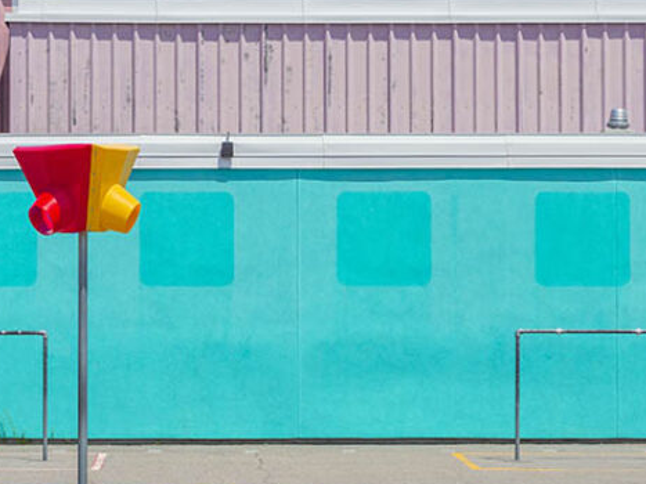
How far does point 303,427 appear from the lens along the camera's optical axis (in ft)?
60.7

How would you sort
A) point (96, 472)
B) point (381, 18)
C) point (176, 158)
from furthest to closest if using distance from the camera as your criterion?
point (381, 18) > point (176, 158) > point (96, 472)

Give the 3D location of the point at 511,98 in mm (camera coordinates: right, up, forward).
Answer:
(2593, 1976, 22354)

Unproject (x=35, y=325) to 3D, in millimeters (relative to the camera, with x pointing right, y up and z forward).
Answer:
(-3312, -963, 18281)

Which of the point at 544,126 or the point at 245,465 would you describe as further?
the point at 544,126

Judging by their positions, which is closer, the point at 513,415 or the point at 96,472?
the point at 96,472

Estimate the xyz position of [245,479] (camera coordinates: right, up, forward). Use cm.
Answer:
(-72, -222, 1490)

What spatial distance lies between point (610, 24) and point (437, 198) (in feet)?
17.2

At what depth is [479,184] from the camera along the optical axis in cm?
1882

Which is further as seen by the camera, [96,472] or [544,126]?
[544,126]

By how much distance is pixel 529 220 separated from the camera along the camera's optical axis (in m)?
18.9

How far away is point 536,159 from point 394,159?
5.41 ft

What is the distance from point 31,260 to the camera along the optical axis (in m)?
18.4

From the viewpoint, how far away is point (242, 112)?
22.0 meters

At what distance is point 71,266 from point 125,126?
3953 mm

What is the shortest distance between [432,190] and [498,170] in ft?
2.64

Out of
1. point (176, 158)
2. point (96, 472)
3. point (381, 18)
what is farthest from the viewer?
point (381, 18)

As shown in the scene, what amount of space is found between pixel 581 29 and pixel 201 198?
689 centimetres

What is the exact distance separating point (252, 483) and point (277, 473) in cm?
88

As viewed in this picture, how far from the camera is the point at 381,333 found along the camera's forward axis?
18.6 m

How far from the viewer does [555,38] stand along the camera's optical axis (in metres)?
22.6

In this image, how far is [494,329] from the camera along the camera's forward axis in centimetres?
1873

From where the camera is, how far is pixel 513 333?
1875 cm
